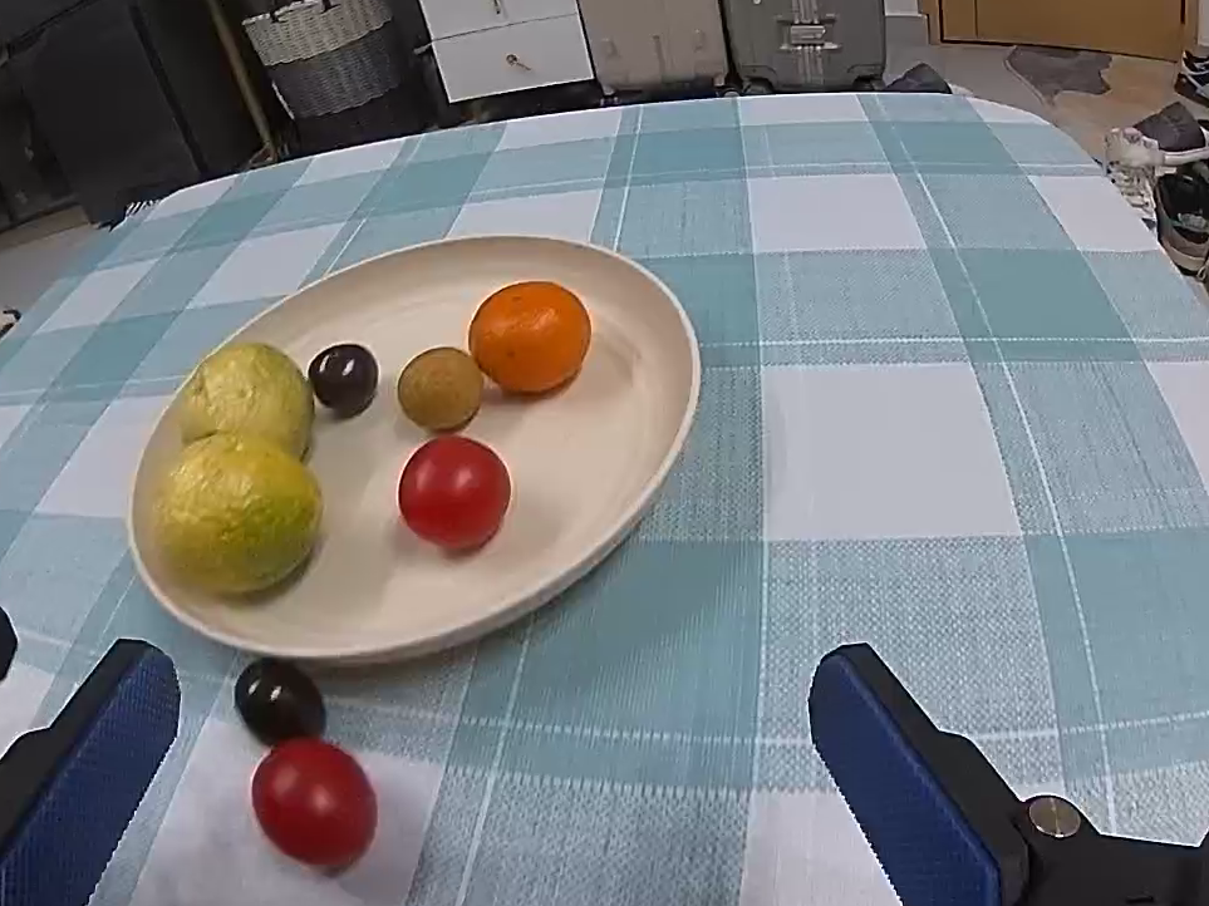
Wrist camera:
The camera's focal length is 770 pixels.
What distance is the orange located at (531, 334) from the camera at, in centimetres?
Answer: It's about 24.6 centimetres away.
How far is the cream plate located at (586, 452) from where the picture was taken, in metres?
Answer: Looks like 0.237 metres.
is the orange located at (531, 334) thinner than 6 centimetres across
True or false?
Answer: True
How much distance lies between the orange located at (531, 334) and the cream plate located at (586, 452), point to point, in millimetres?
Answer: Approximately 42 millimetres.
